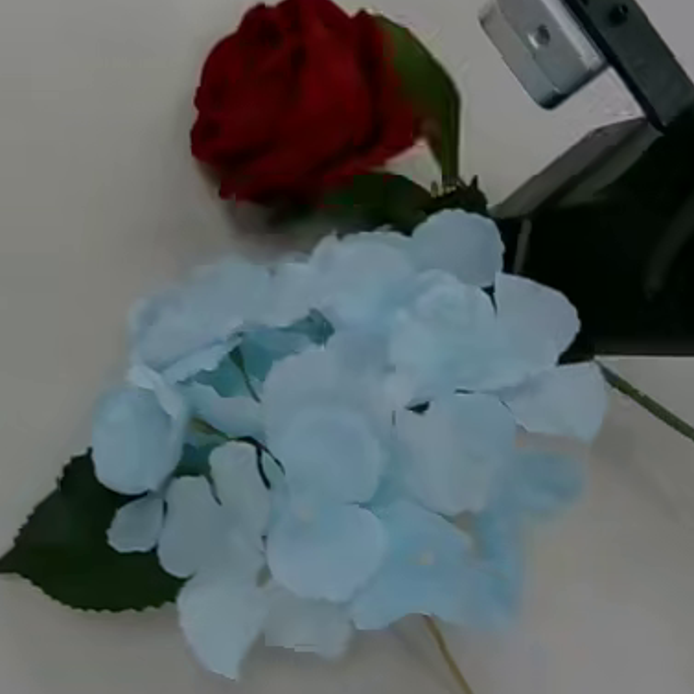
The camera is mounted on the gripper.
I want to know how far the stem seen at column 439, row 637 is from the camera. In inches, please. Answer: 12.1 in
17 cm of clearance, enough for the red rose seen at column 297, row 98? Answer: Yes
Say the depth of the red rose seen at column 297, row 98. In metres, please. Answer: 0.271 m
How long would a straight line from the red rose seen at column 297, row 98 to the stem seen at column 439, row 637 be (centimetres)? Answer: 22.6 cm
